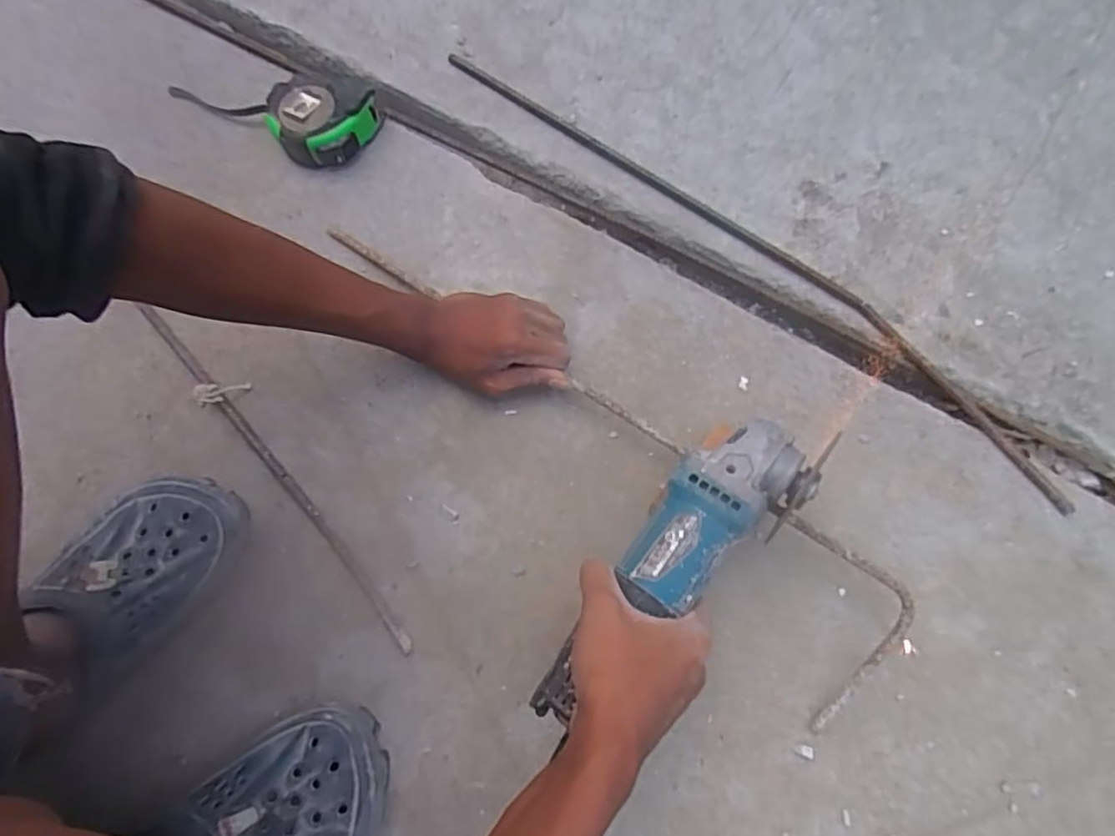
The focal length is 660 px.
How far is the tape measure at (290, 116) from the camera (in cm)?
64.3
